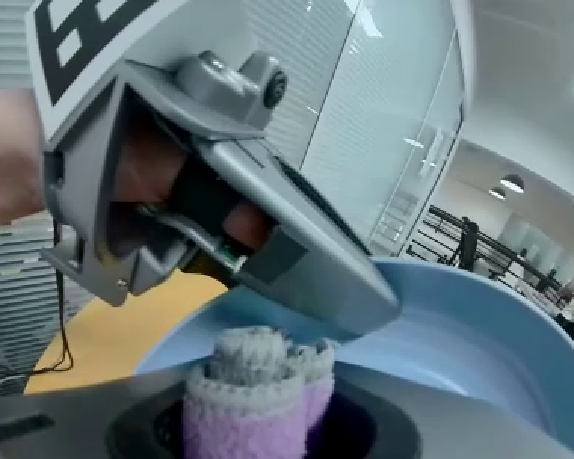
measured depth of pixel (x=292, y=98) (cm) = 62.4
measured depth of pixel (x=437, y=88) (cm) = 137.1
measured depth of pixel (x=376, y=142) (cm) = 108.1
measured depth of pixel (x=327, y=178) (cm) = 91.7
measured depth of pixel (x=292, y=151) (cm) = 72.8
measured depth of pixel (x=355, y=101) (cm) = 80.5
